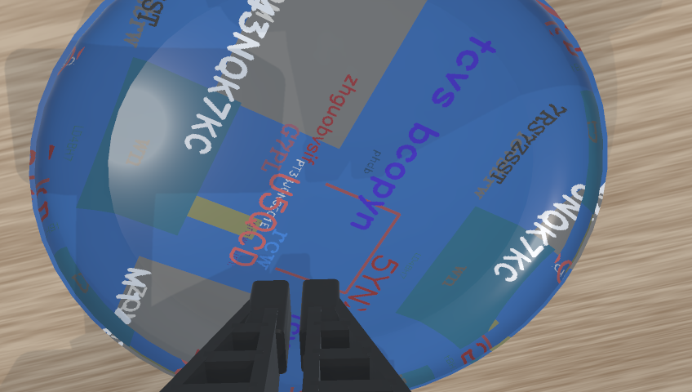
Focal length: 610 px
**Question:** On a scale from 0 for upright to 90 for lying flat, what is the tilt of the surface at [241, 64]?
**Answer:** approx. 90 degrees

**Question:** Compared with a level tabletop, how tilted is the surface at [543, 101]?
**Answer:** approx. 22 degrees

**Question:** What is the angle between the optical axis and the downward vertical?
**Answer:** approx. 33 degrees

